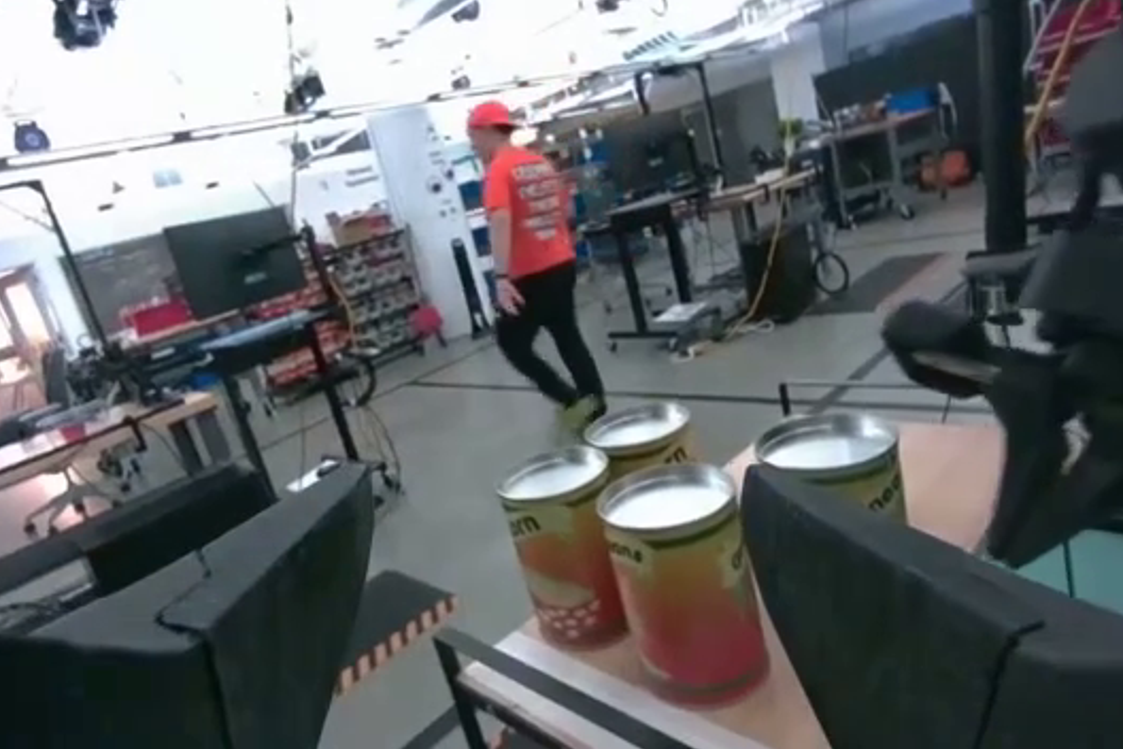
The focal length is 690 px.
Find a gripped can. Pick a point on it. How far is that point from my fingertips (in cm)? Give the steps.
Where the fingertips would meet: pixel (561, 494), depth ≈ 11.0 cm
Gripped can: pixel (549, 492), depth ≈ 37.7 cm
Forward = object depth - fingertip depth = 37.7 - 11.0 = 26.7 cm
Right of the fingertips ≈ 1.9 cm
Down from the fingertips ≈ 4.6 cm
Straight-line distance = √(forward² + right² + down²) = √(26.7² + 1.9² + 4.6²) = 27.2 cm
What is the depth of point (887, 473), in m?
0.309
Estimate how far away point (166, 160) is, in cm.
462.3
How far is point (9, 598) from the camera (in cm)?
258.5
